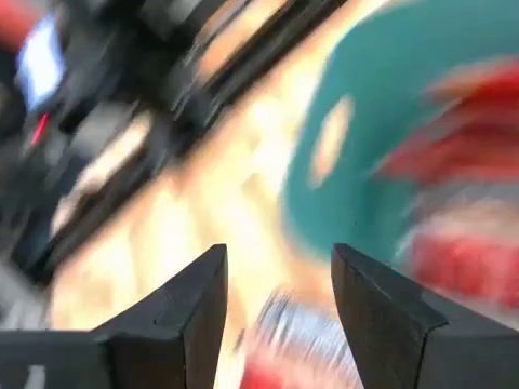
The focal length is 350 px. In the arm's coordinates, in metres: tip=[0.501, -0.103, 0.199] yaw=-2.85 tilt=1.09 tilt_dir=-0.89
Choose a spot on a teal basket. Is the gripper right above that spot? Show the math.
Teal basket: at (424, 37)
Where the gripper would land: (435, 356)
Error right in the image ~ 0.067 m (measured parallel to the ground, though from here the point appears left of the landing spot)
Error up in the image ~ 0.184 m
Image right, in the arm's axes = (cos(yaw), sin(yaw)) = (cos(-2.85), sin(-2.85)) = (-0.958, -0.287)
Image up, in the arm's axes = (-sin(yaw), cos(yaw)) = (0.287, -0.958)
Move = error right * image right + error up * image up = 0.067 * (-0.958, -0.287) + 0.184 * (0.287, -0.958) = (-0.011, -0.196) m
Goal = tip + move = (0.501, -0.103) + (-0.011, -0.196) = (0.490, -0.299) m
Distance to move = sqrt((-0.011)**2 + (-0.196)**2) = 0.196 m
Lined up (within 0.02 m)? 0.196 >= 0.02, so no
